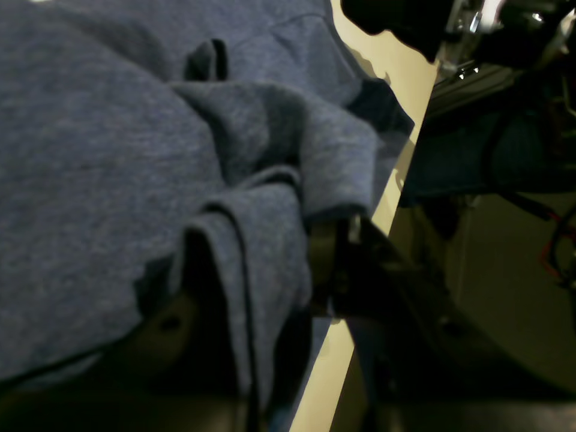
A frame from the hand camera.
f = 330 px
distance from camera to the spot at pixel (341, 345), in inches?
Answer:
9.6 inches.
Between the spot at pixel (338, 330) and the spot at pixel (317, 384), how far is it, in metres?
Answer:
0.039 metres.
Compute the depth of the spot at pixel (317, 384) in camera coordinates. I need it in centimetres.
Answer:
22.5 centimetres.
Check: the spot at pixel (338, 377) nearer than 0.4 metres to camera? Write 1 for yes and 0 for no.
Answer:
1
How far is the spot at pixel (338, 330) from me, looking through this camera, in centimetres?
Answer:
24.2 centimetres.
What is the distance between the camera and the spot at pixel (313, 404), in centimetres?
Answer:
22.1 centimetres.
